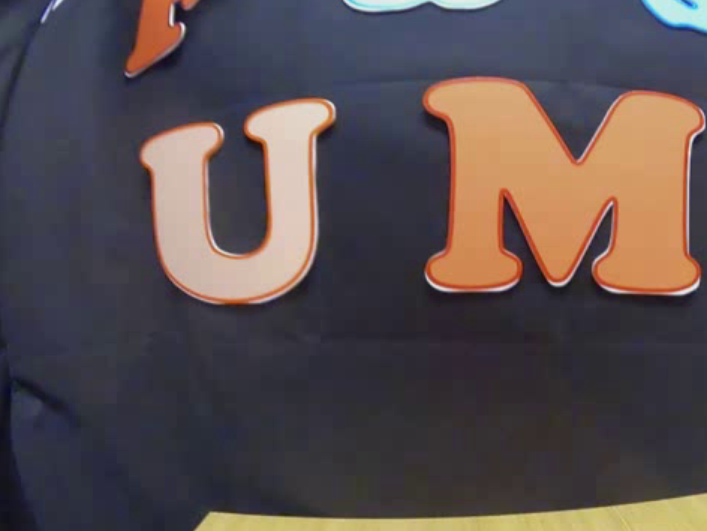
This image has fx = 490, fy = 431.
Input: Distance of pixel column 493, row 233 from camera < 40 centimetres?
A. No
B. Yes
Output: A. No
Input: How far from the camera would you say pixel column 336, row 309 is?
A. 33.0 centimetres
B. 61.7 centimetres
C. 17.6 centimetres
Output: B. 61.7 centimetres
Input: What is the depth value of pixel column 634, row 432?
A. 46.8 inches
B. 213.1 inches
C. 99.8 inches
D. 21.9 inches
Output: D. 21.9 inches
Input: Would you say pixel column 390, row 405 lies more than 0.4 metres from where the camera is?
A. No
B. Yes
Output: B. Yes
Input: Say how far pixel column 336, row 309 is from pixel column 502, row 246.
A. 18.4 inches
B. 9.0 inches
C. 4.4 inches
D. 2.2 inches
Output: B. 9.0 inches
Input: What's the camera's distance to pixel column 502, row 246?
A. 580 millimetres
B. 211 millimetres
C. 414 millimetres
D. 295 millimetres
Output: A. 580 millimetres
